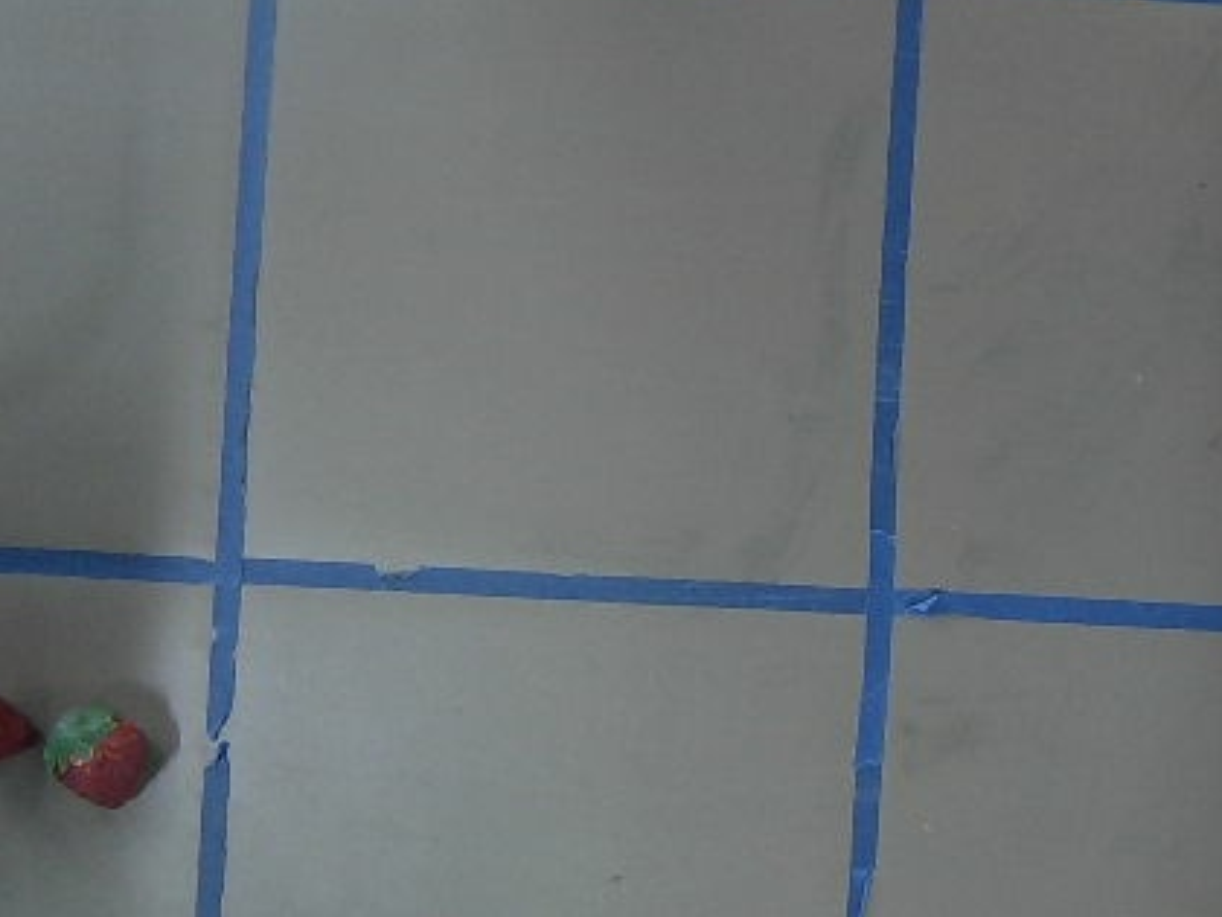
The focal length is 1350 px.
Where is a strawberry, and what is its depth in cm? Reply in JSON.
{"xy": [97, 749], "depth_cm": 47.3}
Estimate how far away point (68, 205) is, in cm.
50.3
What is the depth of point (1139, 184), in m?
0.51
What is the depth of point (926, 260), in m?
0.51
